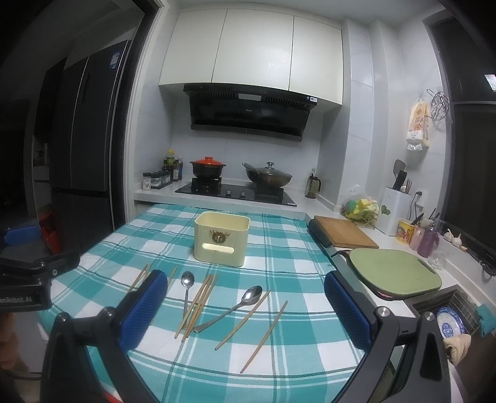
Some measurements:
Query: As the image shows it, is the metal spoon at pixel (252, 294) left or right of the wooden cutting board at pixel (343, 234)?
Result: Left
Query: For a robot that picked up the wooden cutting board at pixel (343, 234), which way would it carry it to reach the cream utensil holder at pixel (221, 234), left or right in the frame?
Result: Left
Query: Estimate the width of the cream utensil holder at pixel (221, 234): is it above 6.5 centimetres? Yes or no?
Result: Yes
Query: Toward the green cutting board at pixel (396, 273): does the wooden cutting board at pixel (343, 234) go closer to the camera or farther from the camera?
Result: Closer
